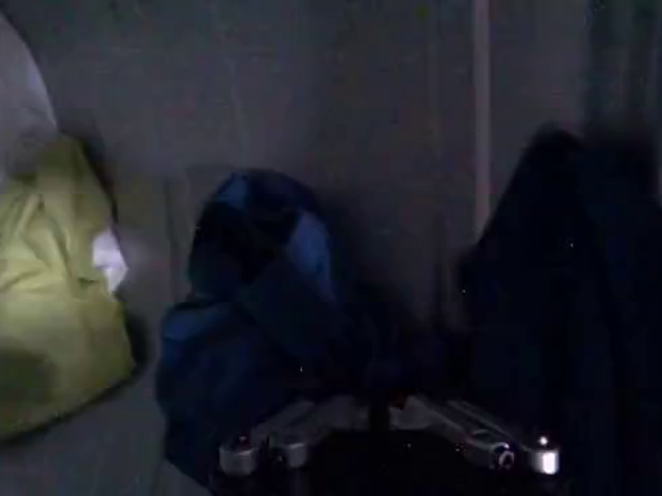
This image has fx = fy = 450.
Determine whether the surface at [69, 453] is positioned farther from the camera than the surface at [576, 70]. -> Yep
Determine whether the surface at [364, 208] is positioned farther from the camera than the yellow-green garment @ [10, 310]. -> Nope
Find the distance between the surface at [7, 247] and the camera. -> Roughly 28.3 cm
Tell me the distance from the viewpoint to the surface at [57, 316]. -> Roughly 29.3 cm
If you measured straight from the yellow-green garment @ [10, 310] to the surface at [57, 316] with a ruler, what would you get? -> Roughly 2.8 cm
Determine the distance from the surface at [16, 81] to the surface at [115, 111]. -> Roughly 6.8 cm
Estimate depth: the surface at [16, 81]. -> Roughly 27.4 cm
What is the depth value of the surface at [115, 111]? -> Roughly 26.3 cm
